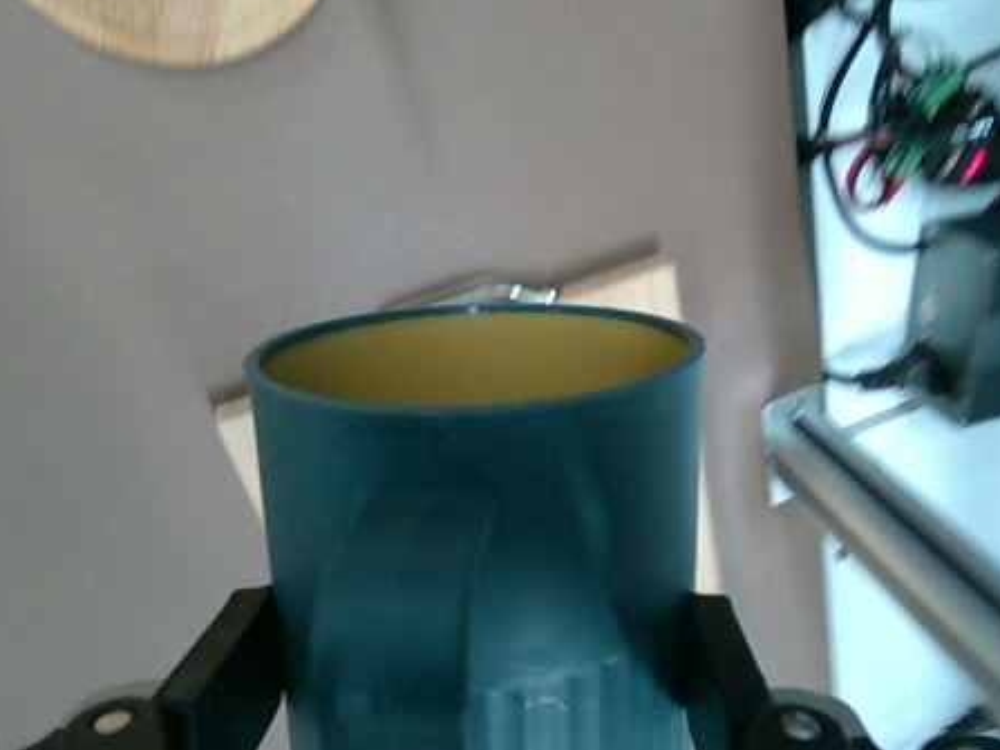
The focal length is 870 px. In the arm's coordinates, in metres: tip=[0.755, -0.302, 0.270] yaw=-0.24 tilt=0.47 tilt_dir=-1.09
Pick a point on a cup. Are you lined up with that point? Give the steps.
Cup: pixel (475, 567)
Where the gripper would land: (320, 230)
Gap right in the image ≈ -0.008 m (as if seen from straight overhead; perspective puts the point's pixel right of the landing spot)
Gap up in the image ≈ 0.050 m (as if seen from straight overhead; perspective puts the point's pixel below the landing spot)
Image right, in the arm's axes = (cos(yaw), sin(yaw)) = (cos(-0.24), sin(-0.24)) = (0.971, -0.238)
Image up, in the arm's axes = (-sin(yaw), cos(yaw)) = (0.238, 0.971)
Move = gap right · image right + gap up · image up = -0.008 · (0.971, -0.238) + 0.050 · (0.238, 0.971) = (0.004, 0.050) m
Goal = tip + move = (0.755, -0.302) + (0.004, 0.050) = (0.759, -0.252) m
Length of the move = √(0.004² + 0.050²) = 0.050 m
Lined up (within 0.02 m)? 0.050 ≥ 0.02, so no
